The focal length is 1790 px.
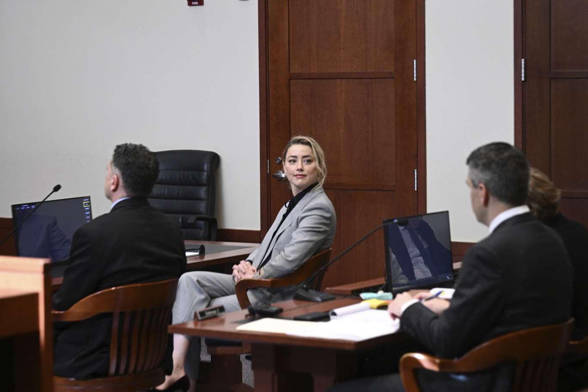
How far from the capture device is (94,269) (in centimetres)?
598

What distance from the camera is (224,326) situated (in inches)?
201

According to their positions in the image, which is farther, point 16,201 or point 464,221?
point 16,201

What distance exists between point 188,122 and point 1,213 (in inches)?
86.4

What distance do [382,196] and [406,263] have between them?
5030 millimetres

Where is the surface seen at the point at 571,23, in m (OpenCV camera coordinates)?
(1.53, -0.95, 9.88)

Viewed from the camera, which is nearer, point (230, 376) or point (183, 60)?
point (230, 376)

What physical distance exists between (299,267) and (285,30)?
427cm

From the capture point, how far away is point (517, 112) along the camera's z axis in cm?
1016

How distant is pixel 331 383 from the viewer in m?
5.21

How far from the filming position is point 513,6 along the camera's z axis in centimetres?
1010

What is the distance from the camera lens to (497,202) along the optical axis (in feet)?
15.3

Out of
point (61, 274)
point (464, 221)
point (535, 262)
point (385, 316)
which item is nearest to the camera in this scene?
point (535, 262)

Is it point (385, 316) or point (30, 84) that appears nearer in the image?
point (385, 316)

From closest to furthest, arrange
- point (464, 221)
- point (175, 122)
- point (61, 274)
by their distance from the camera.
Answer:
point (61, 274)
point (464, 221)
point (175, 122)

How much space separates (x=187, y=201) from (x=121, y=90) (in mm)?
1396

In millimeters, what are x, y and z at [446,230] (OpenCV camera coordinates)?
(554, 124, 6477)

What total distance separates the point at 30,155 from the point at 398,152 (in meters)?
3.66

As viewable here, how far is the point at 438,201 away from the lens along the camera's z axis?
35.2 feet

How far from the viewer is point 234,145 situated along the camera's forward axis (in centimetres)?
1197

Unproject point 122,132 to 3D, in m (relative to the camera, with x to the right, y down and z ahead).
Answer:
(-1.23, -0.46, 12.76)

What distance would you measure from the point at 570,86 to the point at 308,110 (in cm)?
212

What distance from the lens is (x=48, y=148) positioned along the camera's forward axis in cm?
1331
